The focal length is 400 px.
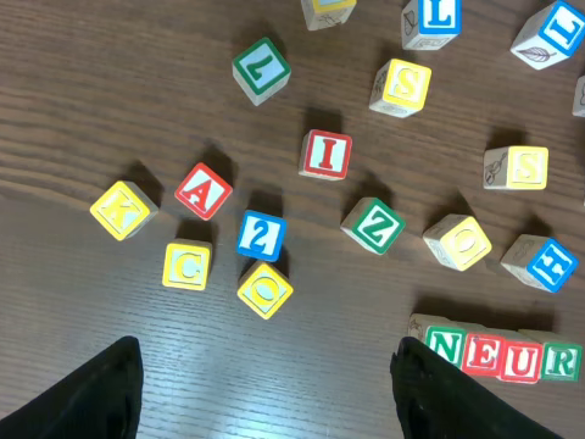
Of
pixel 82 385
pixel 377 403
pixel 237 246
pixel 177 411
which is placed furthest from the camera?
pixel 377 403

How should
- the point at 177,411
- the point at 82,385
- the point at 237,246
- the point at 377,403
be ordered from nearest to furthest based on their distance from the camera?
1. the point at 82,385
2. the point at 237,246
3. the point at 177,411
4. the point at 377,403

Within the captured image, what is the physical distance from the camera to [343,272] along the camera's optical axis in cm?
31.3

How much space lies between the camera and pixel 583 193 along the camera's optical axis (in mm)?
334

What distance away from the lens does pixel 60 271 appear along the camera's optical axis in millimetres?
285

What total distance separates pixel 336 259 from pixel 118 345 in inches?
9.37

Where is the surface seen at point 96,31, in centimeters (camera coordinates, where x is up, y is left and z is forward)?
(13.8, 14.3, 27.9)

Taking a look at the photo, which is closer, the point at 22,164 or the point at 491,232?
the point at 22,164

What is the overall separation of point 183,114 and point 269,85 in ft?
0.232

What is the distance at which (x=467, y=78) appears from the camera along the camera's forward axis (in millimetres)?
317

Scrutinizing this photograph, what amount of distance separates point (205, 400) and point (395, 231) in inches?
7.66

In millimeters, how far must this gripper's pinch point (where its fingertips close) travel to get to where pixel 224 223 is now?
211

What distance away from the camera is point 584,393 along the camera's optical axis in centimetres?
34.5

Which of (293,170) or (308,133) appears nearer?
(308,133)

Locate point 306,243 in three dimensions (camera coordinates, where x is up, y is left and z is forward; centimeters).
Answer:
(-1.8, -1.0, 30.7)

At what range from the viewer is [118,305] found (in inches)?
11.48

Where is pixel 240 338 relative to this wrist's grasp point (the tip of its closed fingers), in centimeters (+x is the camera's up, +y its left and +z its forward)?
(-5.8, 3.3, 21.0)

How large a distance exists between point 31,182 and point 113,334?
0.425 feet

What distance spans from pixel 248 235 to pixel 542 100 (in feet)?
0.845

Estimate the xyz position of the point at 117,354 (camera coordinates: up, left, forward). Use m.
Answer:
(-0.028, 0.037, 0.080)

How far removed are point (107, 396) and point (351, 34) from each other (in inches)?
11.78

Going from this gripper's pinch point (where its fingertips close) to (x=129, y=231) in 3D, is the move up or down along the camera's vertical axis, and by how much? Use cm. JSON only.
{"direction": "up", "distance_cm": 2.6}

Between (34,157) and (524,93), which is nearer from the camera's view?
(34,157)

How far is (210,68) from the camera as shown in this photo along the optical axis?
0.291 meters

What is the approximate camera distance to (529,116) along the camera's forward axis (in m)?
0.325

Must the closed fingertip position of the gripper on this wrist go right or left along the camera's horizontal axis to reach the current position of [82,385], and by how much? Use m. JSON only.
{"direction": "left", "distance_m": 0.029}

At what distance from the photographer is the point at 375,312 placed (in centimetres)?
31.8
